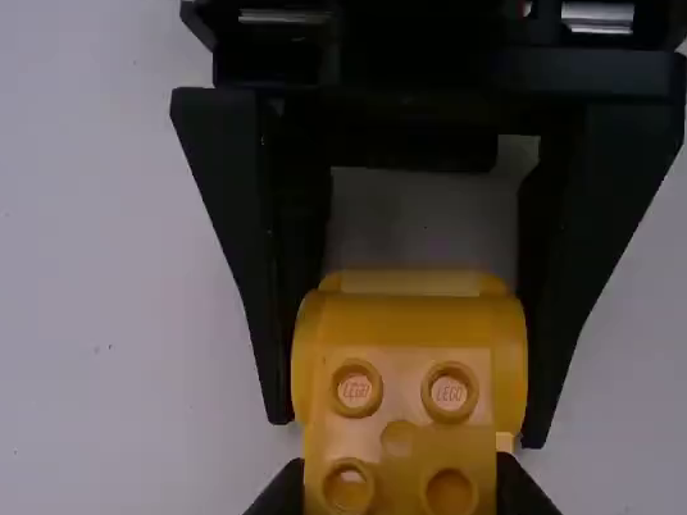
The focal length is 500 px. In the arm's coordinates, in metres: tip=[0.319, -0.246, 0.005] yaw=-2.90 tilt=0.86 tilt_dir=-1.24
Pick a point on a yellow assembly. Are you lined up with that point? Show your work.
Yellow assembly: pixel (400, 433)
Spot straight below the gripper: (400, 484)
Gap right in the image ≈ 0.002 m
Gap up in the image ≈ 0.008 m
Image right, in the arm's axes = (cos(yaw), sin(yaw)) = (cos(-2.90), sin(-2.90)) = (-0.971, -0.239)
Image up, in the arm's axes = (-sin(yaw), cos(yaw)) = (0.239, -0.971)
Move = gap right * image right + gap up * image up = 0.002 * (-0.971, -0.239) + 0.008 * (0.239, -0.971) = (0.000, -0.008) m
New position = tip + move = (0.319, -0.246) + (0.000, -0.008) = (0.319, -0.254) m
Distance to move = sqrt(0.000^2 + (-0.008)^2) = 0.008 m
Lined up (within 0.02 m)? 0.008 < 0.02, so yes
